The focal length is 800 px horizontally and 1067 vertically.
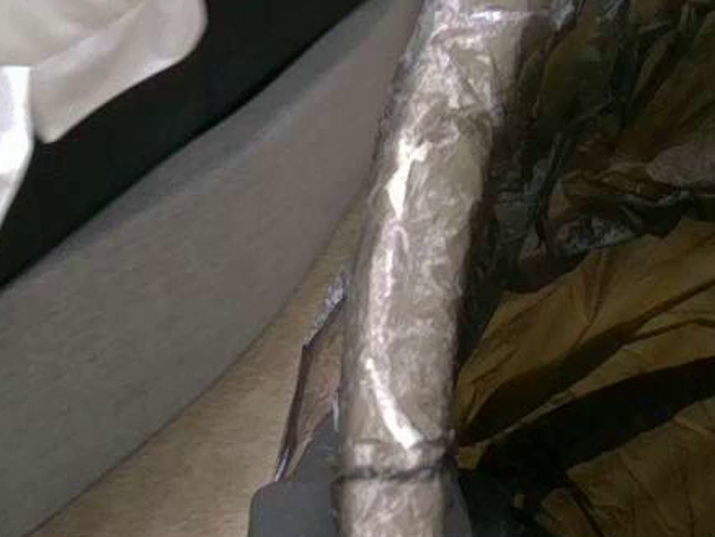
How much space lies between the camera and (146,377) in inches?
27.50

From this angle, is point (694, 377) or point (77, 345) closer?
point (694, 377)

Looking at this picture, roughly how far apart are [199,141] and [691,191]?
0.560 m

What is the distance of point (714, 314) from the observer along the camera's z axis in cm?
22.8

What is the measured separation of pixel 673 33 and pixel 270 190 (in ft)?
2.104

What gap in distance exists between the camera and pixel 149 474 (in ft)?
2.272

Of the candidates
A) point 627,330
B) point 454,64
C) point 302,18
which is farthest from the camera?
point 302,18

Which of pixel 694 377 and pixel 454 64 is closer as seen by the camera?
pixel 454 64

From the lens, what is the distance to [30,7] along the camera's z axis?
443 mm

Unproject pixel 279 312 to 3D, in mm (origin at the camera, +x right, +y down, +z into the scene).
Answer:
(-85, 37, 859)

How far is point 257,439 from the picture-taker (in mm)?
734

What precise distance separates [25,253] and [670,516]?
46.9 centimetres

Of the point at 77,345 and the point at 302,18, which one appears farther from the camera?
the point at 302,18

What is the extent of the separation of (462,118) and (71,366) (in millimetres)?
560

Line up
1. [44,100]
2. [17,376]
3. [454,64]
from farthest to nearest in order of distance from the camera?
[17,376]
[44,100]
[454,64]

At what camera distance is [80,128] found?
57.7 centimetres

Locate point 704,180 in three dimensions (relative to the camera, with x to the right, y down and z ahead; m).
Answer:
(0.086, -0.016, 0.209)

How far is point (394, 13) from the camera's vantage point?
1.005 metres

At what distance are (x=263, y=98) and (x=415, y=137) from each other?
0.678 m

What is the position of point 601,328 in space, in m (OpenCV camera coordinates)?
(0.066, 0.013, 0.222)

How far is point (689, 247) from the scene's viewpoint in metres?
0.218

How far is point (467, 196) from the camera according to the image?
12.4 cm

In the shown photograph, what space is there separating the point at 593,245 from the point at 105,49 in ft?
1.216
